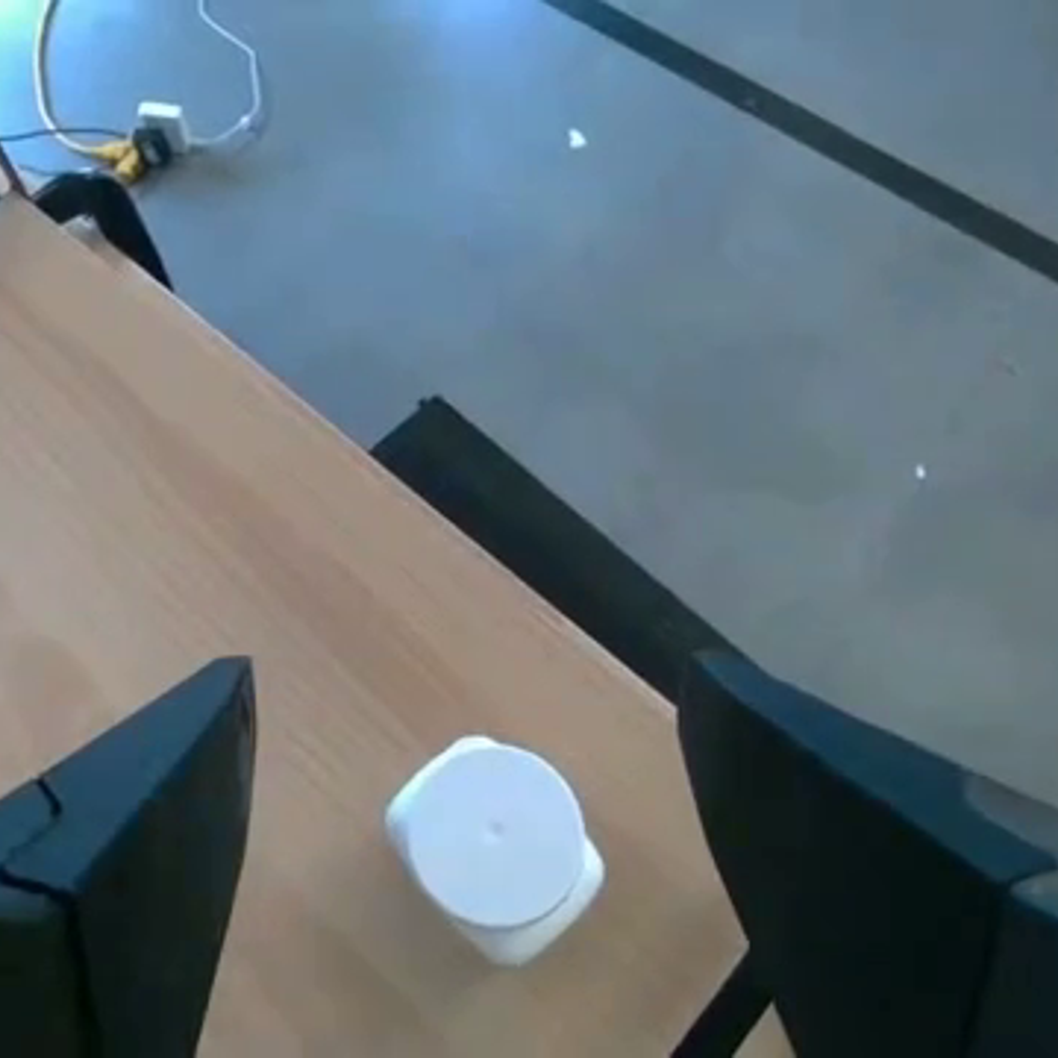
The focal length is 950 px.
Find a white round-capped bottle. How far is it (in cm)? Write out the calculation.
Position in the image: (495, 847)
Edges: (433, 904), (566, 783)
Apparent span = √((566 − 433)² + (904 − 783)²) = 180 px
Physical span ≈ 3.9 cm
Distance from the camera = focal length × physical span ÷ apparent span = 950 × 3.9 ÷ 180 = 20.6 cm
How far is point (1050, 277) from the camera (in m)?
1.520
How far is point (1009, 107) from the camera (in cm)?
167.2
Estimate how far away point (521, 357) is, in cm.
152.0
